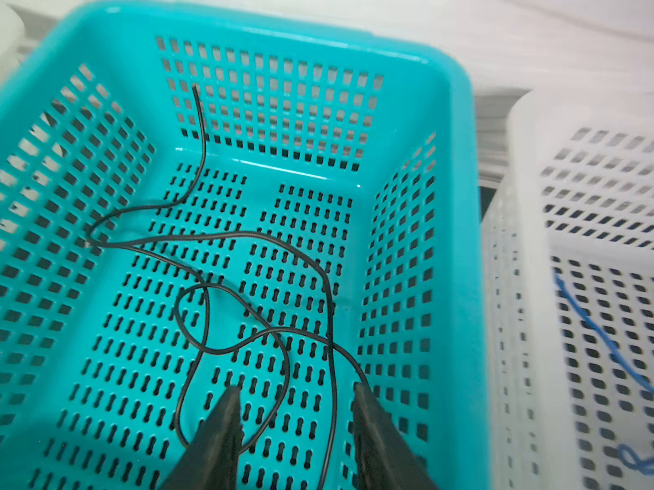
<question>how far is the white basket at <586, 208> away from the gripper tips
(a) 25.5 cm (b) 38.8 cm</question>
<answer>(a)</answer>
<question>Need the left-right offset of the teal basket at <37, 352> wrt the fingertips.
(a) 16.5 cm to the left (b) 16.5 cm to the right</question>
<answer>(a)</answer>
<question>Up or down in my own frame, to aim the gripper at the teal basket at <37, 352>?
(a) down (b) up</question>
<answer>(a)</answer>
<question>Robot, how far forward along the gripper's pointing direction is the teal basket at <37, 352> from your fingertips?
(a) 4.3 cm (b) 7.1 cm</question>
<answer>(b)</answer>
